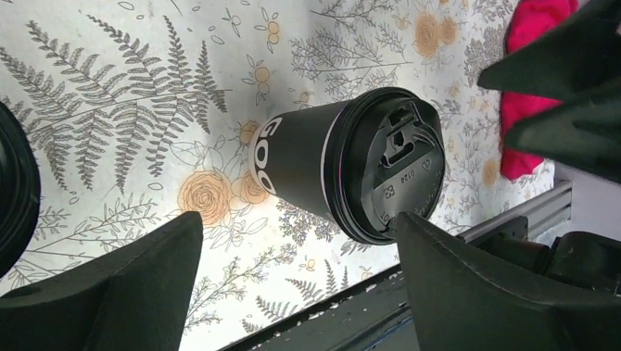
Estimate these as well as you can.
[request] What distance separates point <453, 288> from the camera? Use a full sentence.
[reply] The range from the camera to point <453, 288> is 0.096m.
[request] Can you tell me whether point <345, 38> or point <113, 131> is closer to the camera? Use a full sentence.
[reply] Of point <345, 38> and point <113, 131>, the camera is closer to point <113, 131>.
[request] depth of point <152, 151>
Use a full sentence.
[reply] In this image, the depth of point <152, 151> is roughly 0.247m.
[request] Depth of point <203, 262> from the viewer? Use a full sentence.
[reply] In camera coordinates, point <203, 262> has a depth of 0.278m.
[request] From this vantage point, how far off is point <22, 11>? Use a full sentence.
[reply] The camera is separated from point <22, 11> by 0.197m.
